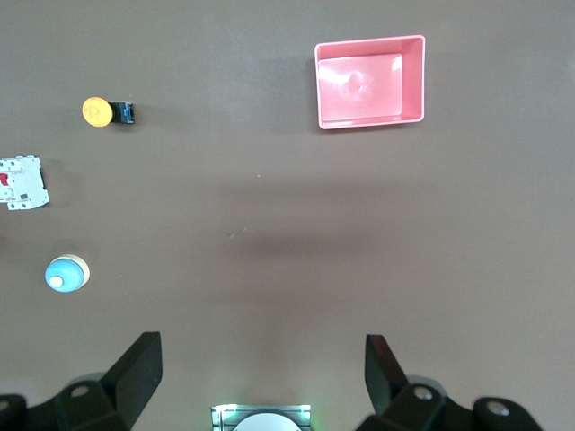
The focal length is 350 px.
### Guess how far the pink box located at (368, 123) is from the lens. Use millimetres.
515 mm

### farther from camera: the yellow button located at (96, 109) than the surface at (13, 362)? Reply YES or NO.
NO

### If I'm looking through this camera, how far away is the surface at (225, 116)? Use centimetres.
53.8 cm

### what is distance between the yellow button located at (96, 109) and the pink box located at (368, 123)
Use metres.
0.379 m

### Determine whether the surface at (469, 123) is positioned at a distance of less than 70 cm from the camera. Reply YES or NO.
YES

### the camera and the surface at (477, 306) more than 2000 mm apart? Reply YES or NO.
NO

